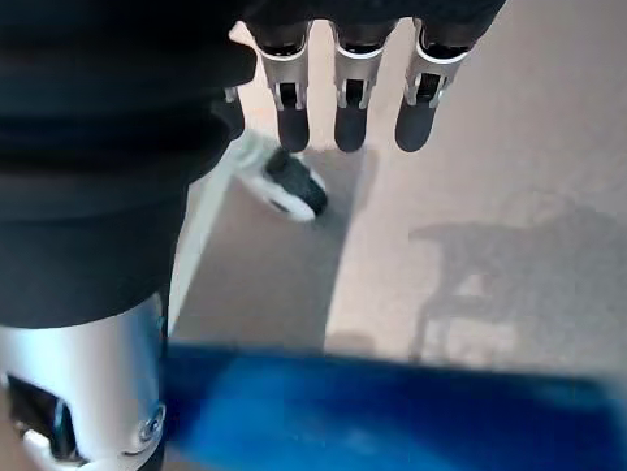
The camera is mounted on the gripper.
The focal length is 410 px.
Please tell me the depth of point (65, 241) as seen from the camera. Roughly 11.4 centimeters.
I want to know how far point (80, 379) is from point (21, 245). Roughly 6.7 centimeters.
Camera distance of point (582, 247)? Roughly 49.9 centimeters.
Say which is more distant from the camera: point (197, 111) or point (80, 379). Point (80, 379).
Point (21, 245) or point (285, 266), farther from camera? Point (285, 266).
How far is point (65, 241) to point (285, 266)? Roughly 51.3 centimeters.
